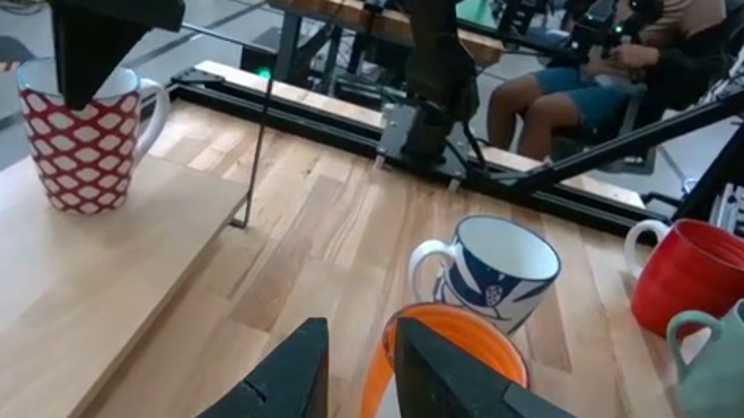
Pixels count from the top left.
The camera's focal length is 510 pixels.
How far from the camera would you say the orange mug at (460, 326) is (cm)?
About 32.8 cm
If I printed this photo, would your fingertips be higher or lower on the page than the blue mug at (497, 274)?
Lower
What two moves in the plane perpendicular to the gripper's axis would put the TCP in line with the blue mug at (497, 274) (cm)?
11.8 cm right, 8.6 cm down
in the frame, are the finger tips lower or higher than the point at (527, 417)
Higher
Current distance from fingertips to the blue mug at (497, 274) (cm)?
About 28.9 cm
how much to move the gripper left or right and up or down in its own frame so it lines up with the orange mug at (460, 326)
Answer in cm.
7.8 cm right, 10.0 cm down
